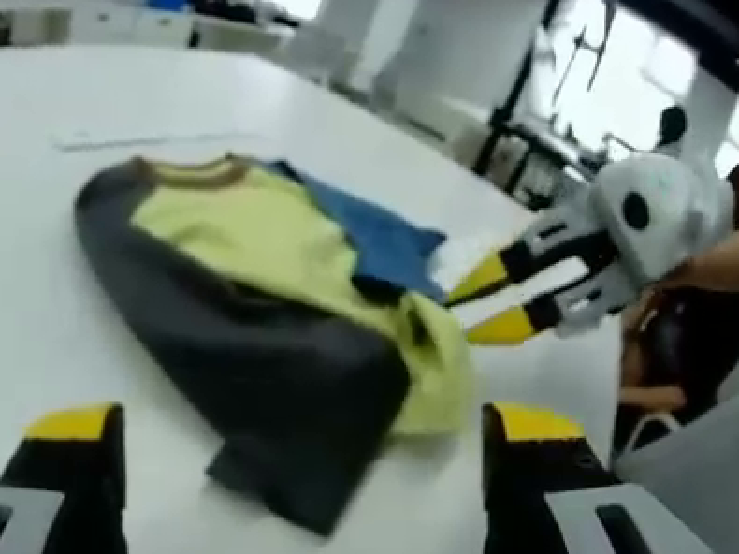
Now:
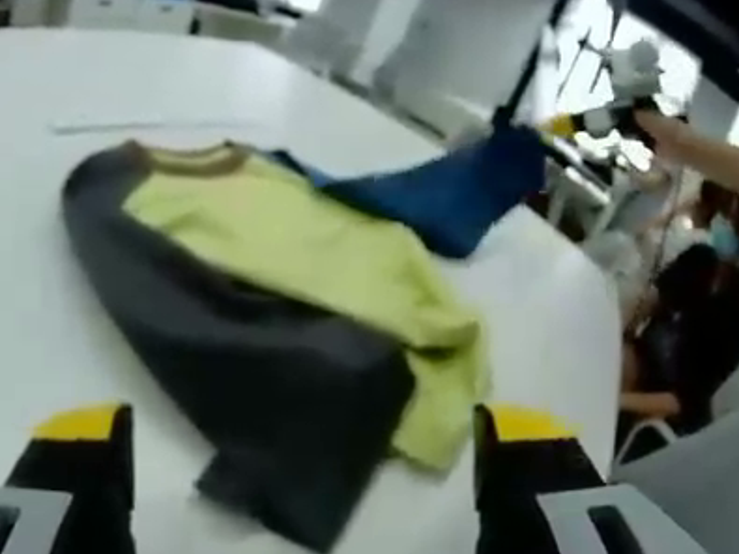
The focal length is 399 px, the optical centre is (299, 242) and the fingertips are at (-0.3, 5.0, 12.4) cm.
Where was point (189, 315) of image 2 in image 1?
[198, 319]
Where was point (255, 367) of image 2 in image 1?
[260, 364]
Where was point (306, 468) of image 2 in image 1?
[309, 457]
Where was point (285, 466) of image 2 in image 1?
[289, 456]
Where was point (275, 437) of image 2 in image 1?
[281, 429]
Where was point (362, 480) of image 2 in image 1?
[361, 465]
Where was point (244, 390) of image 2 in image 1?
[250, 385]
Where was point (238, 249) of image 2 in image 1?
[241, 257]
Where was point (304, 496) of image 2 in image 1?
[307, 482]
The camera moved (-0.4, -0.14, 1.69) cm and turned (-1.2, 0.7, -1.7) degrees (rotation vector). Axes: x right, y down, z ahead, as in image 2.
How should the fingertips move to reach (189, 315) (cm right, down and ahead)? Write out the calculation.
Match in image 1: (198, 319)
Lens distortion: small
Corrected for the turn = (198, 319) rotated by (1.2, -0.7, 1.7) degrees = (191, 308)
Parallax in y = 308 − 315 = -7 px, too small to triangulate
Depth by eye ≈ 19.3 cm
Right of the camera ≈ -5.5 cm
Down from the camera ≈ 3.7 cm
Offset = (right, down, depth) − fingertips = (-5.5, 3.7, 19.3) − (-0.3, 5.0, 12.4) = (-5.2, -1.3, 6.9) cm
Between the fingers? no
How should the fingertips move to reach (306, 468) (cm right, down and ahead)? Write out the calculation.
Match in image 1: (309, 457)
Lens distortion: too large to triangulate
Depth by eye ≈ 15.7 cm
Right of the camera ≈ 0.3 cm
Down from the camera ≈ 10.1 cm
Offset = (right, down, depth) − fingertips = (0.3, 10.1, 15.7) − (-0.3, 5.0, 12.4) = (0.6, 5.1, 3.3) cm
Between the fingers? no
